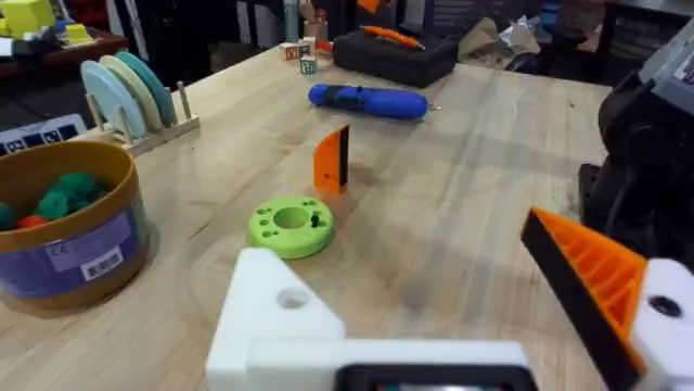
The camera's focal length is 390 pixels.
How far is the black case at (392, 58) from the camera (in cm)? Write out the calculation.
Physical size: about 26.3 cm
Edge pixels: (333, 53), (453, 65)
Apparent size = sqrt((453 - 333)^2 + (65 - 53)^2) = 121 px
Distance from the camera = focal length * physical size / apparent size = 390 * 26.3 / 121 = 84.8 cm
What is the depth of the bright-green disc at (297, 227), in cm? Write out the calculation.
Physical size: about 8.7 cm
Edge pixels: (248, 227), (333, 227)
Apparent size = 333 - 248 = 85 px
Distance from the camera = focal length * physical size / apparent size = 390 * 8.7 / 85 = 39.9 cm
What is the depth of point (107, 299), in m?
0.35
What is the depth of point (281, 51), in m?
0.96
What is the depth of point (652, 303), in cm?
14.0
